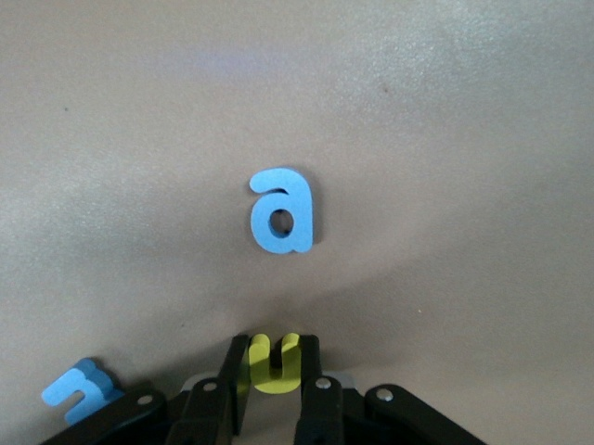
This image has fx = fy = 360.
Is the blue letter at 285,187 more than 3.7 cm in width? Yes or no?
Answer: no
In this picture, how far from the camera is the blue letter at 285,187 (centimeters)?
Answer: Looks like 14 cm.
Length of the blue letter at 285,187 (centimeters)?
Answer: Best guess, 3 cm.
